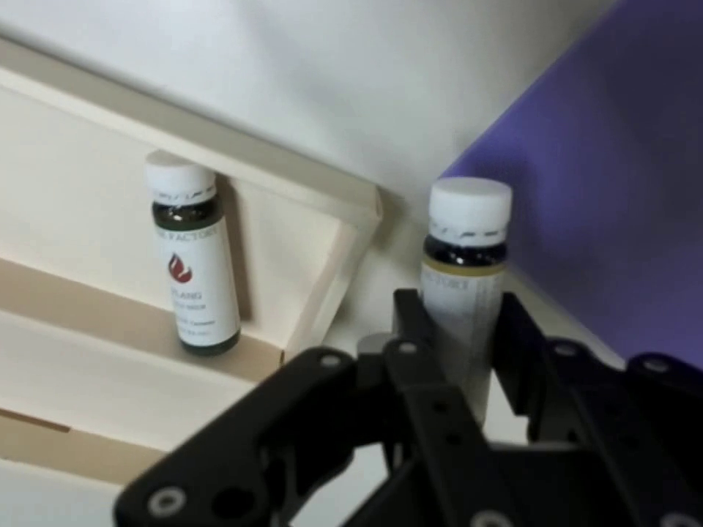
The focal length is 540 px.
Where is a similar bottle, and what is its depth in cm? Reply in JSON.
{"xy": [201, 282], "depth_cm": 19.0}
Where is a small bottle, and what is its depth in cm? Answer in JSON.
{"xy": [469, 282], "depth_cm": 15.0}
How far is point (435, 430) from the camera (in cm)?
9.1
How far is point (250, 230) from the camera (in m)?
0.205
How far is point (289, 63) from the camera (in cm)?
17.7
